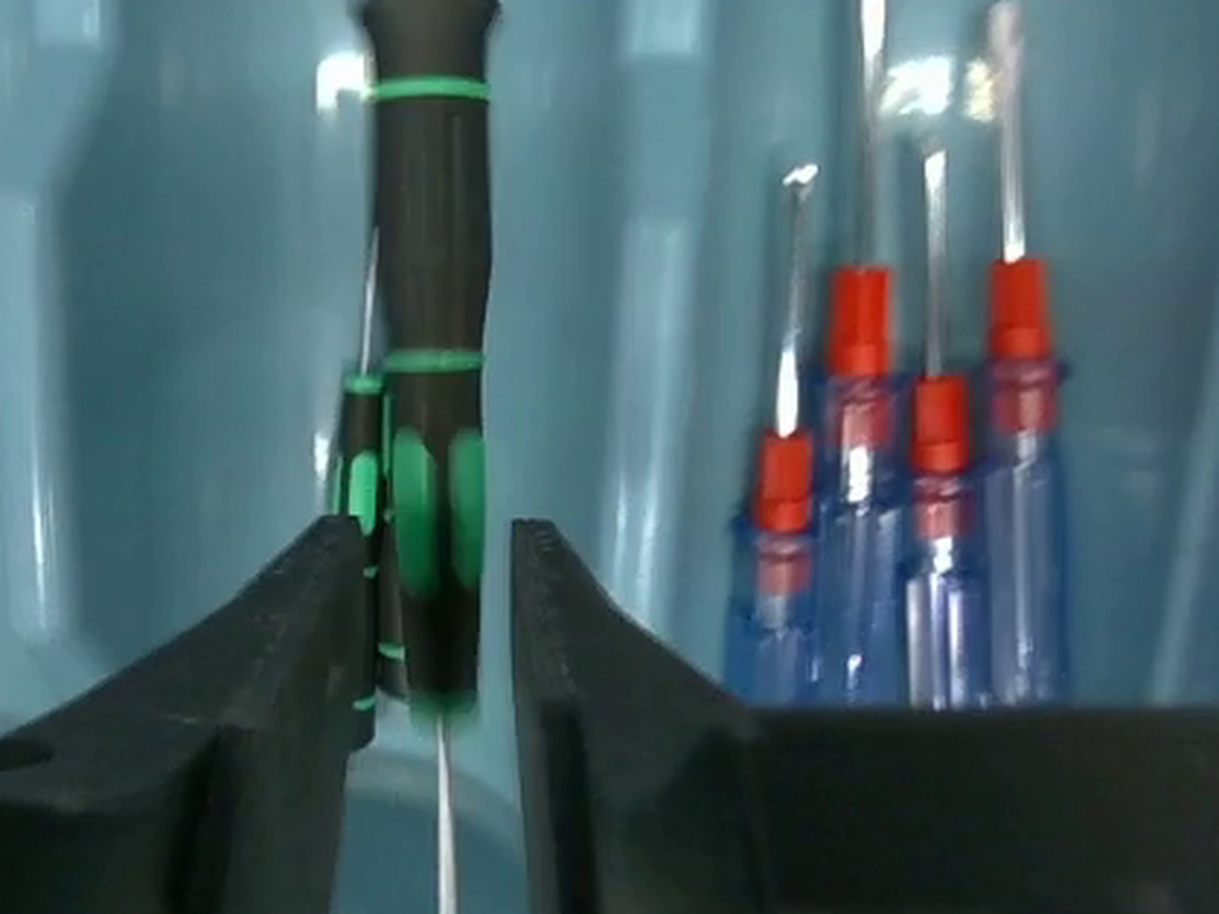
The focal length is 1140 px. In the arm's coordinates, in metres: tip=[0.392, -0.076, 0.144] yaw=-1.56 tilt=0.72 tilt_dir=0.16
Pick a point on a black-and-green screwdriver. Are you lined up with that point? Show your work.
Black-and-green screwdriver: pixel (426, 33)
Spot straight below the gripper: (431, 539)
Error right in the picture ≈ 0.003 m
Error up in the picture ≈ 0.061 m
Picture right, in the arm's axes = (cos(yaw), sin(yaw)) = (cos(-1.56), sin(-1.56)) = (0.011, -1.000)
Picture up, in the arm's axes = (-sin(yaw), cos(yaw)) = (1.000, 0.011)
Move = error right · picture right + error up · picture up = 0.003 · (0.011, -1.000) + 0.061 · (1.000, 0.011) = (0.061, -0.002) m
New position = tip + move = (0.392, -0.076) + (0.061, -0.002) = (0.453, -0.078) m
Distance to move = √(0.061² + (-0.002)²) = 0.061 m
Lined up (within 0.02 m)? 0.061 ≥ 0.02, so no
